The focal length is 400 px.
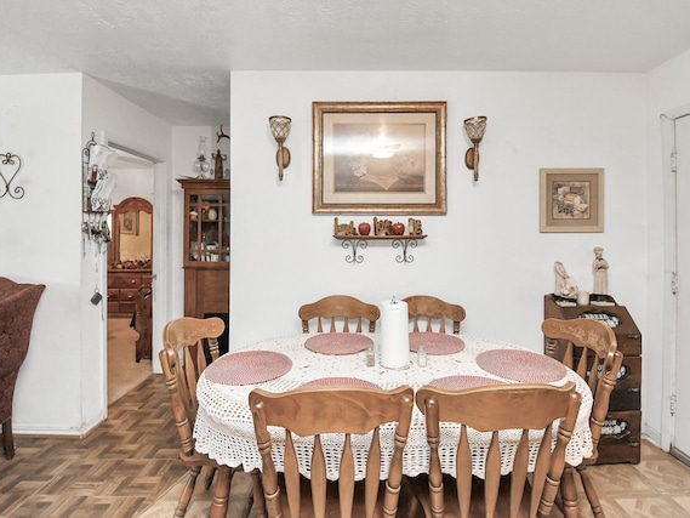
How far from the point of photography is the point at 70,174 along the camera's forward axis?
283cm

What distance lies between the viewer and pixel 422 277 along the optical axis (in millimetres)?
2805

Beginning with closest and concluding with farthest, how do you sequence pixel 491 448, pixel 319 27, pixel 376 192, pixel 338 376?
pixel 491 448
pixel 338 376
pixel 319 27
pixel 376 192

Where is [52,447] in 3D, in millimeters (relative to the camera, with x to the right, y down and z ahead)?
(-1917, 1234, 2677)

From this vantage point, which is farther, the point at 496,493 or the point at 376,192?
the point at 376,192

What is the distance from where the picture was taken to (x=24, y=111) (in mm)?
2836

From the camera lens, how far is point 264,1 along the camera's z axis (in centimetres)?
195

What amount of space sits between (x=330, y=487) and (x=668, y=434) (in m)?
2.39

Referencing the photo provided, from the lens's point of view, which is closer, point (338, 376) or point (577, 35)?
point (338, 376)

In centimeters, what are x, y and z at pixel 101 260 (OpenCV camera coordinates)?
(-184, 1, 308)

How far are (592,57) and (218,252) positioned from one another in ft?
10.6

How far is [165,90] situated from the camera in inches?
123

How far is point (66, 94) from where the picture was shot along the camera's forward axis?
282cm

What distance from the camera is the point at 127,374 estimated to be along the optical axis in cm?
407

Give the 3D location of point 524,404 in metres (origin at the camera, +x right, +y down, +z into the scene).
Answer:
(0.49, 0.40, 1.10)

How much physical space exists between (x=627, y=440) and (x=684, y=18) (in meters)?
2.37

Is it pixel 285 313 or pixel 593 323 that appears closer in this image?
pixel 593 323

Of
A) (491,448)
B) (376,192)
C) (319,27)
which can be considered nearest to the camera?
(491,448)

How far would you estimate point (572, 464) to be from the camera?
4.59 ft

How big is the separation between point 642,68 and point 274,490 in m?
3.31

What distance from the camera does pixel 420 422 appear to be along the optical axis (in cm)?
134

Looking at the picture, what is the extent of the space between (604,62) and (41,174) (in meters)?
3.86

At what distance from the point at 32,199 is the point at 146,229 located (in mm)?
4136
